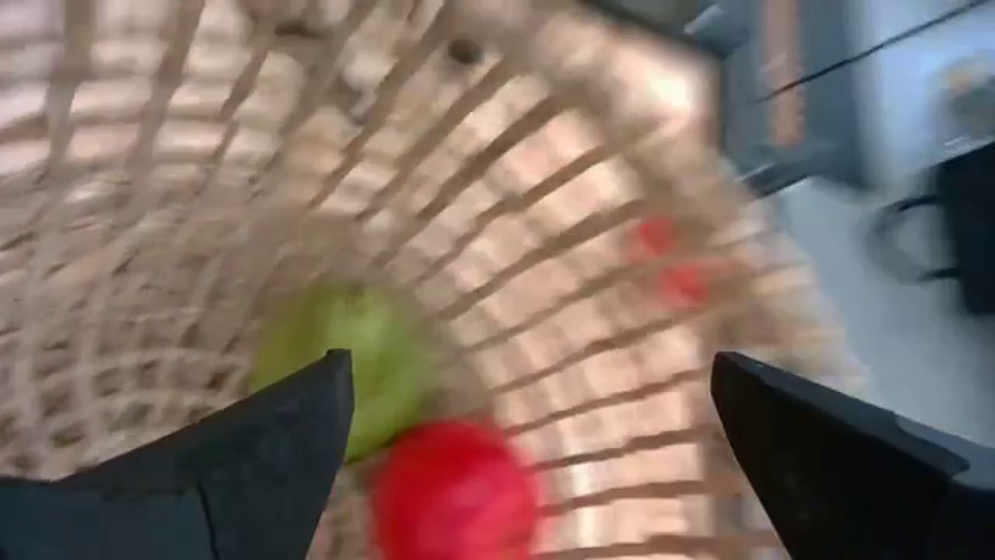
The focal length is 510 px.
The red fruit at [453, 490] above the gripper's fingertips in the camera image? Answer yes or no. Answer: No.
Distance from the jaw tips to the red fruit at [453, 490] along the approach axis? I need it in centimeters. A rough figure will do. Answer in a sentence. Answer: Looking down the gripper's axis, the fingertips are behind the red fruit at [453, 490] by 7 cm.
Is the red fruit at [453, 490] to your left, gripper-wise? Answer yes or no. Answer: yes
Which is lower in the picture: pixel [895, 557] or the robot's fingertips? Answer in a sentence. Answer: In the picture, pixel [895, 557] appears lower than the robot's fingertips.
